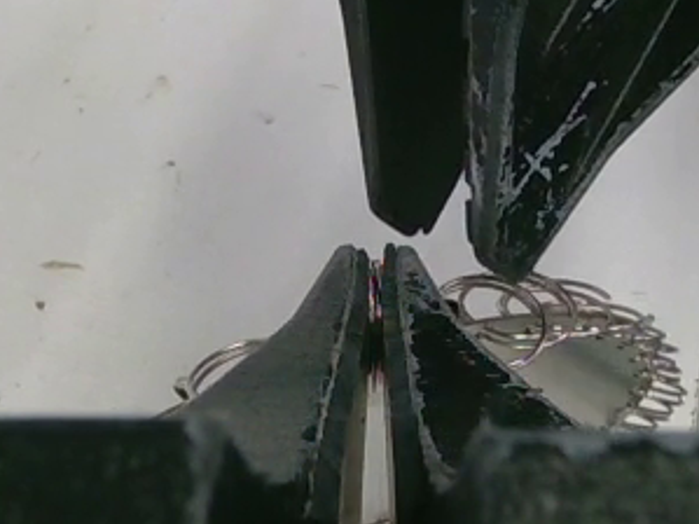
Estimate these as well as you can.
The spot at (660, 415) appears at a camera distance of 0.322 meters.
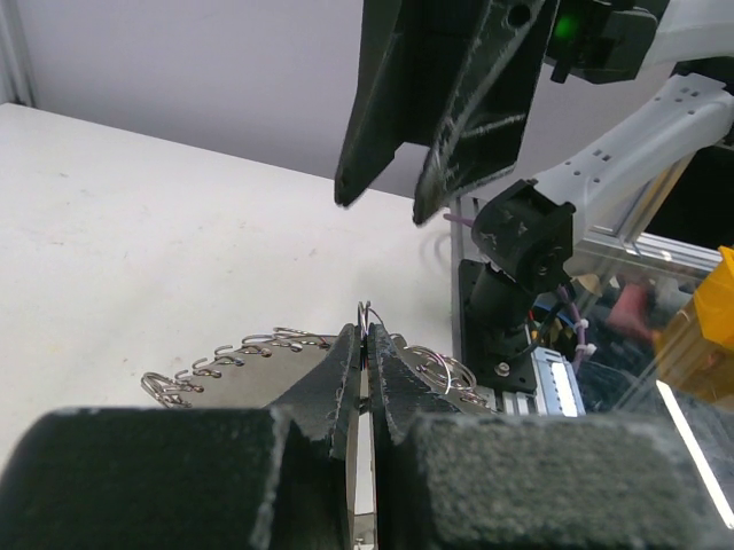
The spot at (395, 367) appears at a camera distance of 0.104 meters.
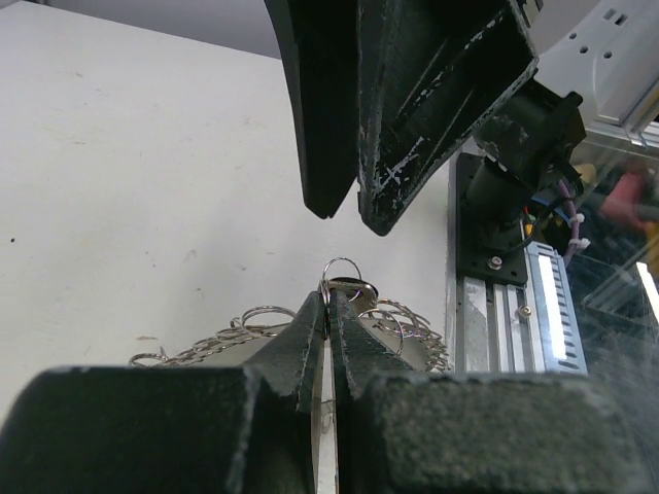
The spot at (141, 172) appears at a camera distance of 0.426 meters.
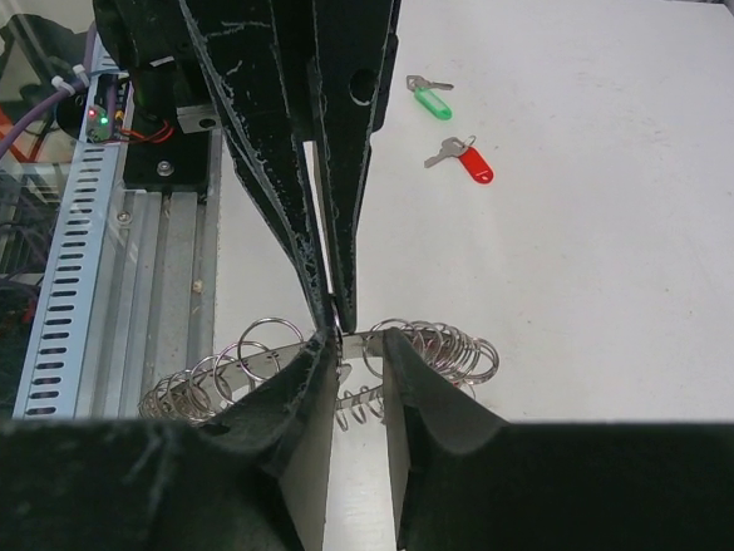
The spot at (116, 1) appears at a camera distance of 0.335 meters.
